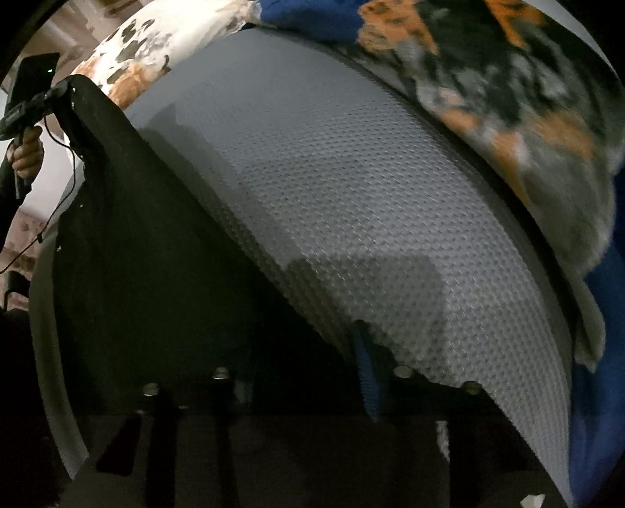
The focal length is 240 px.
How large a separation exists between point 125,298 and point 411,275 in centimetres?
21.4

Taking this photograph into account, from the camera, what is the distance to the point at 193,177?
178 mm

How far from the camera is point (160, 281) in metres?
0.156

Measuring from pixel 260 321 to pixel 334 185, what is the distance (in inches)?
3.68

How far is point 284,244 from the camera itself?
142mm

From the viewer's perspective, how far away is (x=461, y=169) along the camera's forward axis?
0.127 metres

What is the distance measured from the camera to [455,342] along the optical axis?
0.106m

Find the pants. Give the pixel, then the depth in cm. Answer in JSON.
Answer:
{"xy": [164, 274], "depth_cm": 15.6}

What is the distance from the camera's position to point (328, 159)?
15.1 cm

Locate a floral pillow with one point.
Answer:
(133, 59)

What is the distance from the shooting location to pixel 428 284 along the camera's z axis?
0.386 feet

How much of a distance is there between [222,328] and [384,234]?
109 mm

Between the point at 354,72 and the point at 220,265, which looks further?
the point at 354,72

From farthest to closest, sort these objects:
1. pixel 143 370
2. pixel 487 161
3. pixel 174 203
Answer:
pixel 174 203 > pixel 143 370 > pixel 487 161

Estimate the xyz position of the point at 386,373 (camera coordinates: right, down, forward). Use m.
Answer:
(0.028, 0.040, 0.080)

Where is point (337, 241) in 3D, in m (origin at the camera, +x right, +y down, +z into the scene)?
(0.015, -0.014, 0.135)

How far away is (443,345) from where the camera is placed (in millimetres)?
108

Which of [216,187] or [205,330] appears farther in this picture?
[216,187]

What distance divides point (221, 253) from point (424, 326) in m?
0.129
